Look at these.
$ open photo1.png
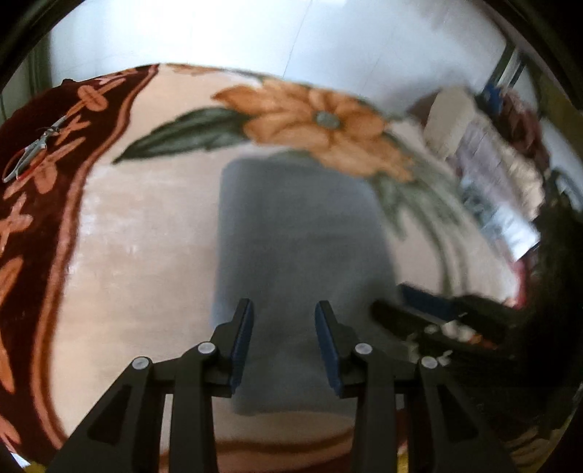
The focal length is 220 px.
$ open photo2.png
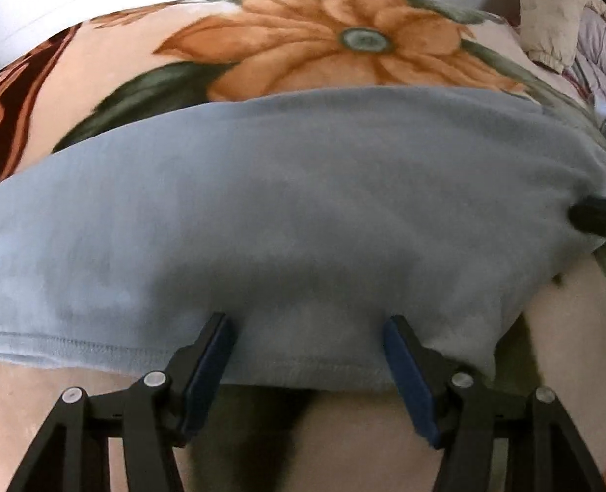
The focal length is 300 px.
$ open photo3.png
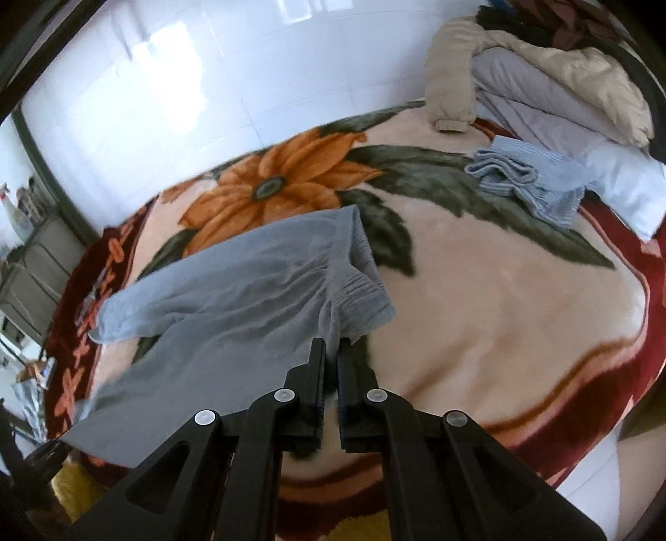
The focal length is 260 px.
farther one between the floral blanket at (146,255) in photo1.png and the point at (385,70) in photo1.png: the point at (385,70) in photo1.png
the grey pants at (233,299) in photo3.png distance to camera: 29.2 centimetres
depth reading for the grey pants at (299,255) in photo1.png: 15.2 centimetres
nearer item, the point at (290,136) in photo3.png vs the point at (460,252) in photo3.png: the point at (460,252) in photo3.png
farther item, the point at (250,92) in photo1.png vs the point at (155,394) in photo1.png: the point at (250,92) in photo1.png
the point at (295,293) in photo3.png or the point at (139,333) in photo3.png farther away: the point at (139,333) in photo3.png
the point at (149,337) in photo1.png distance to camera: 13.1 centimetres
